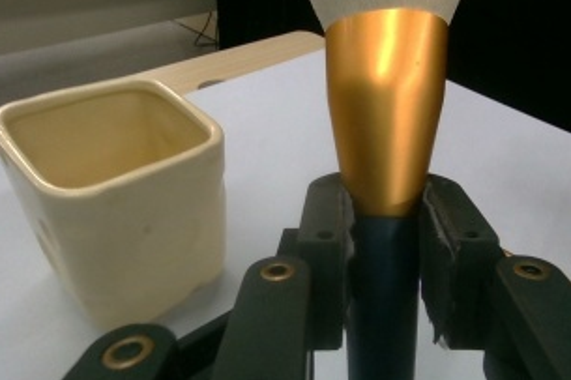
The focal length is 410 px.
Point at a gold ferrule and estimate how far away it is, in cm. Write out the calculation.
Position in the image: (384, 43)
Opposite edges: (386, 10), (386, 216)
Size in pixels = 216 - 10 = 206 px
Actual size: about 4.0 cm
Depth = focal length * actual size / size in pixels = 410 * 4.0 / 206 = 8.0 cm
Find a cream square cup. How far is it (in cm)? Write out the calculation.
Position in the image: (109, 148)
Opposite edges: (85, 86), (180, 300)
Size in pixels = sqrt((180 - 85)^2 + (300 - 86)^2) = 234 px
Actual size: about 12.6 cm
Depth = focal length * actual size / size in pixels = 410 * 12.6 / 234 = 22.1 cm
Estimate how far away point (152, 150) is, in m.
0.25
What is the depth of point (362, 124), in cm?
8.0
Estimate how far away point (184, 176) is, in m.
0.19
